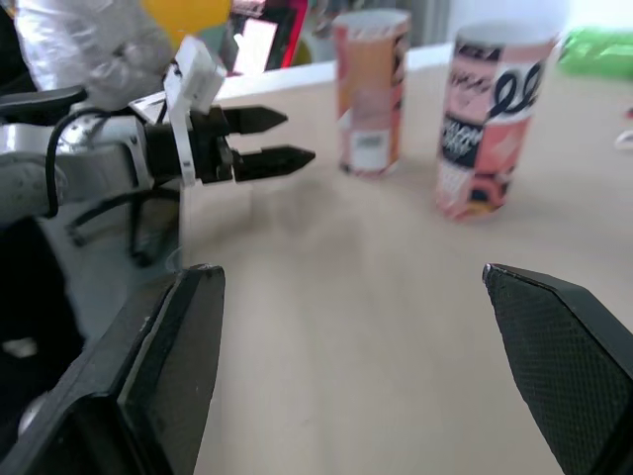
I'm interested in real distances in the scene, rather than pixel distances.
Pixel column 192, row 134 lies at a distance from pixel column 424, row 207 of about 0.217 m.
Looking through the camera, pixel column 364, row 135 is about 0.389 m away.
For pixel column 345, row 74 versus pixel column 208, row 51, the deeper object is pixel column 345, row 74.
In this image, the depth of pixel column 192, row 134 is roughly 0.327 m.
